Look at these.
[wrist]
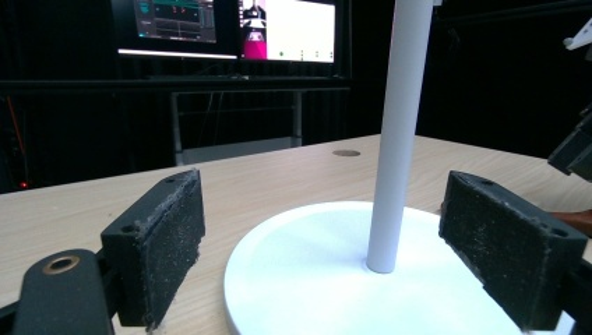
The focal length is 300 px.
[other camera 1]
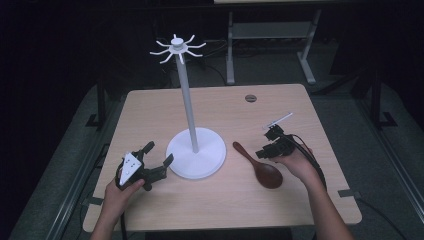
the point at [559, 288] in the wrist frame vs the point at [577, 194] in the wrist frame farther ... The point at [577, 194] in the wrist frame
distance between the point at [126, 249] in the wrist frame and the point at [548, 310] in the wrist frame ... 3.6 in
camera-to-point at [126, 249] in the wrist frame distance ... 2.4 in
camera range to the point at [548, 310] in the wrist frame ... 2.7 in
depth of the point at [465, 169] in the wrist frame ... 17.9 in
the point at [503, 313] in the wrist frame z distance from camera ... 6.6 in
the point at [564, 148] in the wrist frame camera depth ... 11.7 in
